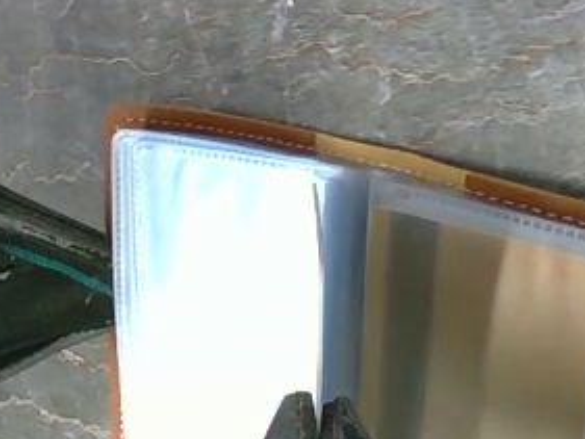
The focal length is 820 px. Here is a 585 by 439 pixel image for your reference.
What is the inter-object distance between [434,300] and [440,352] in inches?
0.42

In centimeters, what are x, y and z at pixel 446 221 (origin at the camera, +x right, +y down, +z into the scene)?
(2.9, 0.1, 15.2)

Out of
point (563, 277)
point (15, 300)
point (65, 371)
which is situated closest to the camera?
point (563, 277)

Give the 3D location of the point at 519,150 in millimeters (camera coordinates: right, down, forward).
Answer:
(42, -13, 153)

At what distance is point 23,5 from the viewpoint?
0.836 feet

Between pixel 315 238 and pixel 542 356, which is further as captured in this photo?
pixel 315 238

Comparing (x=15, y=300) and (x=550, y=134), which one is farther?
(x=15, y=300)

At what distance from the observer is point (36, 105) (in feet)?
0.844

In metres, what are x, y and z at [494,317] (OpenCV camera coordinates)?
(0.037, 0.018, 0.147)

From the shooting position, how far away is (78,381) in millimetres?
265

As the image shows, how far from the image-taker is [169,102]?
0.711 feet

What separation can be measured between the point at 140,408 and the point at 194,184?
62 mm

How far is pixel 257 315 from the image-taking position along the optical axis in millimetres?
180

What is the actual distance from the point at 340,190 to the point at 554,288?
0.161 ft

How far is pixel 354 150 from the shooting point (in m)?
0.177

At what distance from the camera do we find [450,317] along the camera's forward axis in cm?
15.4

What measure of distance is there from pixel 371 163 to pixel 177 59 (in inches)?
2.58

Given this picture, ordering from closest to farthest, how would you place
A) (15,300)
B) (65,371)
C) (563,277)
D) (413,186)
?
(563,277) → (413,186) → (15,300) → (65,371)

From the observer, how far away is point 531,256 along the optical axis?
14.0 cm

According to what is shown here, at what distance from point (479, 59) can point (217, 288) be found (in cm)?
7.6

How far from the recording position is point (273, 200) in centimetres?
17.5

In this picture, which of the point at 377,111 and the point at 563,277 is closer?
the point at 563,277
